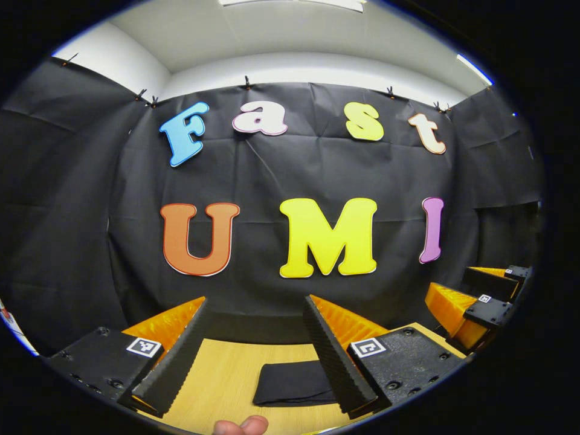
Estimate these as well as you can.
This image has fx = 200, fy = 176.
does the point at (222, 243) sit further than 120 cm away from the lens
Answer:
No.
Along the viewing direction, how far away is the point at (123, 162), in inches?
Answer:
Around 24.2 in.
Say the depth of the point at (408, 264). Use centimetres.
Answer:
Around 64.3 cm.
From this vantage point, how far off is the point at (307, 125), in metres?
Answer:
Around 0.689 m.
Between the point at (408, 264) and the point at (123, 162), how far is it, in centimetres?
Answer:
Around 133.1 cm.
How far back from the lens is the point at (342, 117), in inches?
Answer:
Around 27.4 in.
